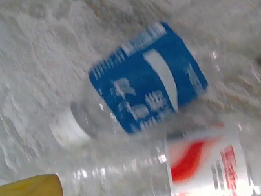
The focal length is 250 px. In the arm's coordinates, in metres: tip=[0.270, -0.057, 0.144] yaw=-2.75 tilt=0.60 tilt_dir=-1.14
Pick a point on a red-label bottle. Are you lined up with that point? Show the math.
Red-label bottle: at (205, 185)
Spot straight below the gripper: (175, 164)
Error right in the image ~ 0.018 m
Error up in the image ~ -0.013 m
Image right, in the arm's axes = (cos(yaw), sin(yaw)) = (cos(-2.75), sin(-2.75)) = (-0.924, -0.382)
Image up, in the arm's axes = (-sin(yaw), cos(yaw)) = (0.382, -0.924)
Move = error right * image right + error up * image up = 0.018 * (-0.924, -0.382) + (-0.013) * (0.382, -0.924) = (-0.022, 0.005) m
New position = tip + move = (0.270, -0.057) + (-0.022, 0.005) = (0.248, -0.052) m
Distance to move = sqrt((-0.022)**2 + 0.005**2) = 0.023 m
Lined up (within 0.02 m)? 0.023 >= 0.02, so no
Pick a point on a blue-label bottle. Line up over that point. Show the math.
Blue-label bottle: at (147, 76)
Spot straight below the gripper: (175, 164)
Error right in the image ~ -0.019 m
Error up in the image ~ 0.056 m
Image right, in the arm's axes = (cos(yaw), sin(yaw)) = (cos(-2.75), sin(-2.75)) = (-0.924, -0.382)
Image up, in the arm's axes = (-sin(yaw), cos(yaw)) = (0.382, -0.924)
Move = error right * image right + error up * image up = -0.019 * (-0.924, -0.382) + 0.056 * (0.382, -0.924) = (0.039, -0.044) m
New position = tip + move = (0.270, -0.057) + (0.039, -0.044) = (0.309, -0.101) m
Distance to move = sqrt(0.039**2 + (-0.044)**2) = 0.059 m
Lined up before moving (within 0.02 m)? 0.059 >= 0.02, so no
